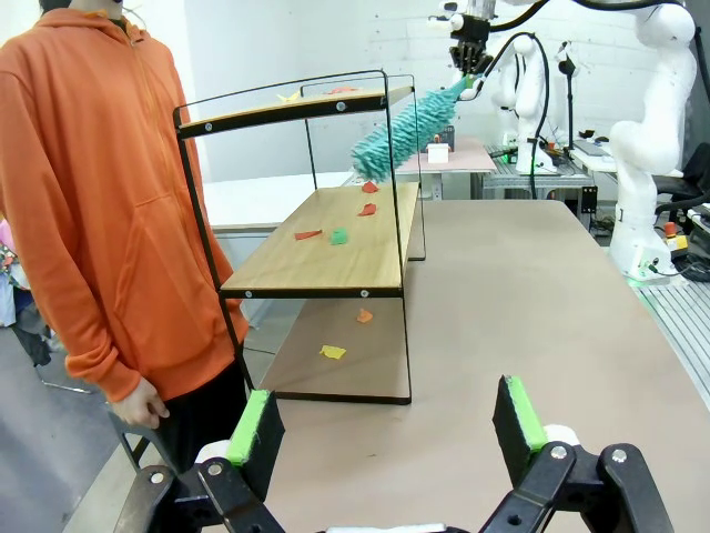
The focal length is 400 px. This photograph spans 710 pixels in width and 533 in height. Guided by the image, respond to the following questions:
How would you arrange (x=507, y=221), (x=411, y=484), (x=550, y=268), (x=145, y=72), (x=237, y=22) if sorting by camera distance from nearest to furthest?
(x=411, y=484)
(x=145, y=72)
(x=550, y=268)
(x=507, y=221)
(x=237, y=22)

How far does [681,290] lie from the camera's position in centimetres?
79.5

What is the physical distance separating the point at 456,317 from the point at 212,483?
554 mm

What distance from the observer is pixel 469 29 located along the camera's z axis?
0.763 m

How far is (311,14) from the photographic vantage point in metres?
3.075

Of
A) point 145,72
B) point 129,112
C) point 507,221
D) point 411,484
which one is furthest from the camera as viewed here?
point 507,221

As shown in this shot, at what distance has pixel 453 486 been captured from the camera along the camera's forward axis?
347 millimetres

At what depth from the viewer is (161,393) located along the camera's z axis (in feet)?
1.950

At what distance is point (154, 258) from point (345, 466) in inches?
15.03

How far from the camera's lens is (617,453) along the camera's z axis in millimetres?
80

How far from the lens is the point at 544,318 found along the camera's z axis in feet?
1.891

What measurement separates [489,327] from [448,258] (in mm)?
244

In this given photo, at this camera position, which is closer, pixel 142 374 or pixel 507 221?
pixel 142 374

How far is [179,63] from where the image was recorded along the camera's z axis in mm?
1716

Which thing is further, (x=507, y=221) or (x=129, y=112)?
(x=507, y=221)

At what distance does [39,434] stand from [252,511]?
1.898 meters

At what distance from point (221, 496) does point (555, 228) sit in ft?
3.152

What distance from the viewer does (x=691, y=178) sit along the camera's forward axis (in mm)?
1955

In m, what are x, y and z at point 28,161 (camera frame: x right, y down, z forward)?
(-0.390, -0.133, 0.350)

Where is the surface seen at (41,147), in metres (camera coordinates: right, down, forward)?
(-0.385, -0.154, 0.366)

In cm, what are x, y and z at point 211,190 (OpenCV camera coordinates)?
(-63.5, -36.3, 166.6)

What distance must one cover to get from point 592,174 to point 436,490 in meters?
2.052

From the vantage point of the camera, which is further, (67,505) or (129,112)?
(67,505)
